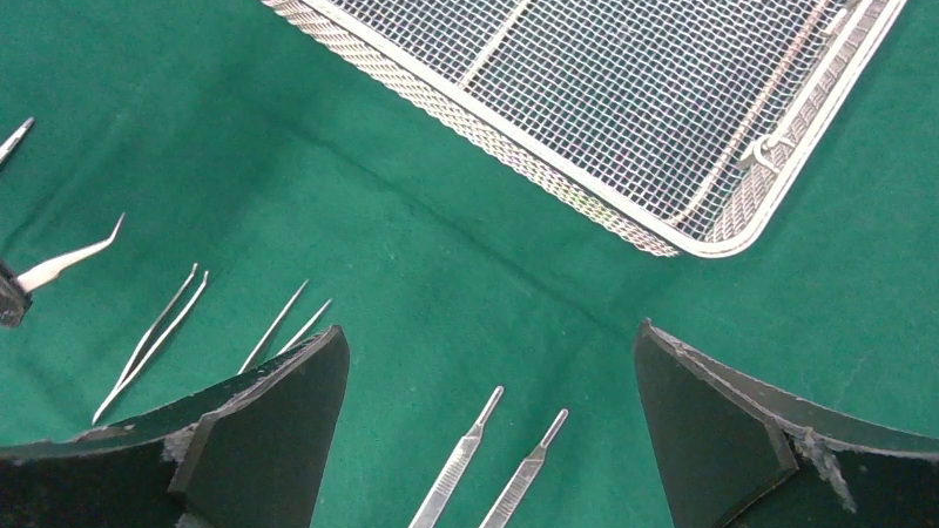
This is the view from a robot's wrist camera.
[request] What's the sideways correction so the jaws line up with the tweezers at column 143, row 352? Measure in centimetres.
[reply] Something like 19.4 centimeters to the left.
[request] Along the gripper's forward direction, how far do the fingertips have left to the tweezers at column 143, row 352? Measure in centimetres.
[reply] 6.4 centimeters along the approach axis.
